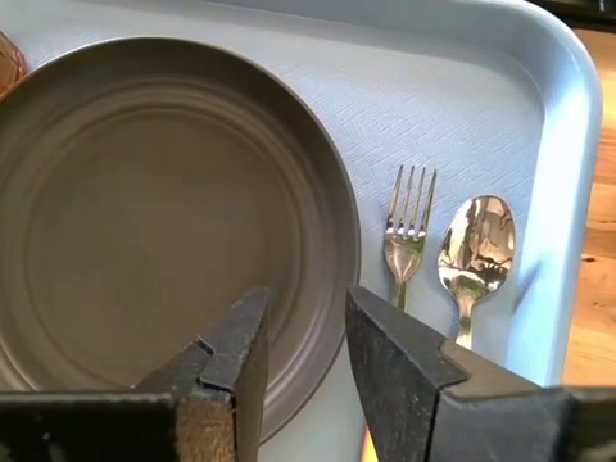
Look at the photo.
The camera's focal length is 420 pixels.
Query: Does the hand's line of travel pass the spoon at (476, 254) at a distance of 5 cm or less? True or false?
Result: false
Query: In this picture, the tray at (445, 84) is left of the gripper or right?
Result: Right.
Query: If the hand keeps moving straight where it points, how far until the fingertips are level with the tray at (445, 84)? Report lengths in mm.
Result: I'd say 186 mm.
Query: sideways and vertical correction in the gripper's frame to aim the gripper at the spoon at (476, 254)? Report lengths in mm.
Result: The gripper should go 107 mm to the right and 40 mm down.
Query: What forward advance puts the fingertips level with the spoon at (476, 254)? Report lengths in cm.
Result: Something like 12.2 cm.
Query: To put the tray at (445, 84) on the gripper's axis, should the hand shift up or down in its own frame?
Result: In the gripper's frame, the vertical direction toward the tray at (445, 84) is up.
